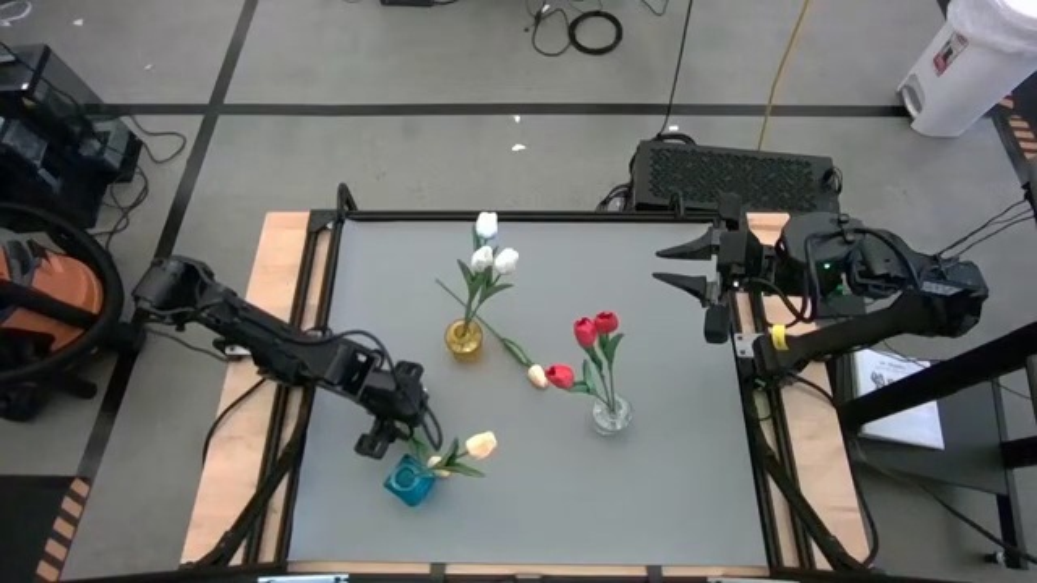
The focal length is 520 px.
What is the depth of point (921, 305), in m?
0.742
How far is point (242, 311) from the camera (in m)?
0.705
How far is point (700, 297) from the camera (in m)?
0.632
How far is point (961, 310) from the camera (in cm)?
67.8
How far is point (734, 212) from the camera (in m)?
0.645
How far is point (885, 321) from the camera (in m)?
0.781
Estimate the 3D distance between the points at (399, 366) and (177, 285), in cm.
38.1
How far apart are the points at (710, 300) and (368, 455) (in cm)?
59.6
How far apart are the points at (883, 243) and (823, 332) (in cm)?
31.4
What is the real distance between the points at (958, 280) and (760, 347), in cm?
33.2
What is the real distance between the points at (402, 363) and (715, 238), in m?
0.589
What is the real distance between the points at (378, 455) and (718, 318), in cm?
58.4
